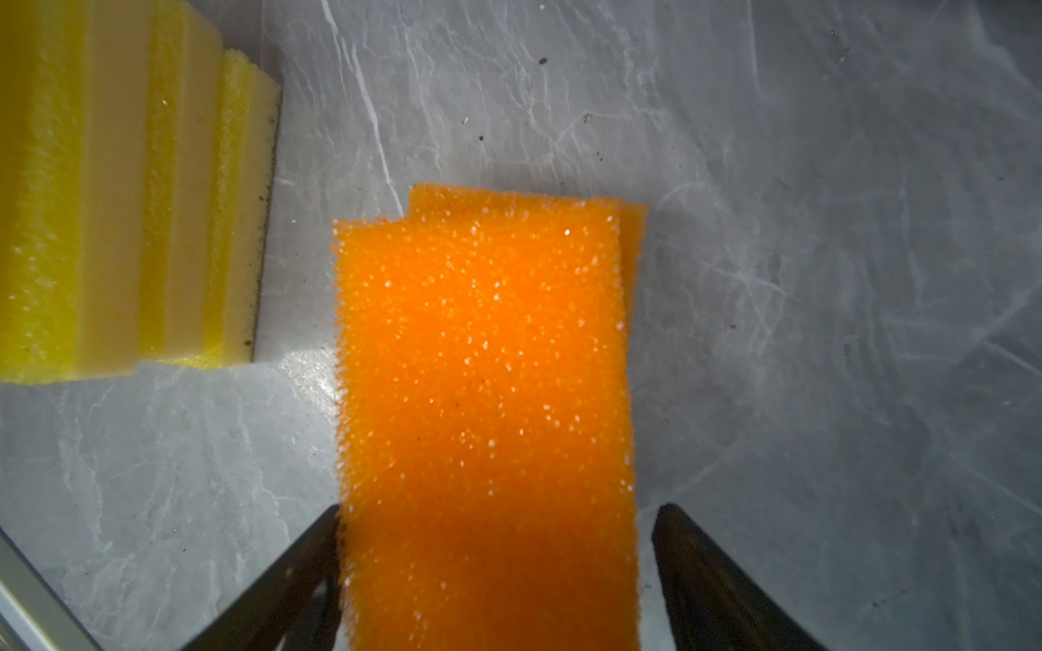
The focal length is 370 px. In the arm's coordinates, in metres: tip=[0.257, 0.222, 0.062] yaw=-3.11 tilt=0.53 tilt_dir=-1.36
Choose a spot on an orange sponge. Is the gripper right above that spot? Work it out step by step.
Orange sponge: at (446, 527)
Where the gripper would land: (526, 462)
Gap right in the picture ≈ -0.014 m
Gap up in the picture ≈ 0.005 m (as if seen from straight overhead; perspective puts the point's pixel below the landing spot)
Picture right, in the arm's axes = (cos(yaw), sin(yaw)) = (cos(-3.11), sin(-3.11)) = (-1.000, -0.032)
Picture up, in the arm's axes = (-sin(yaw), cos(yaw)) = (0.032, -1.000)
Move = gap right · picture right + gap up · picture up = -0.014 · (-1.000, -0.032) + 0.005 · (0.032, -1.000) = (0.014, -0.005) m
New position = tip + move = (0.257, 0.222) + (0.014, -0.005) = (0.271, 0.217) m
Length of the move = √(0.014² + (-0.005)²) = 0.015 m
Lined up (within 0.02 m)? 0.015 < 0.02, so yes
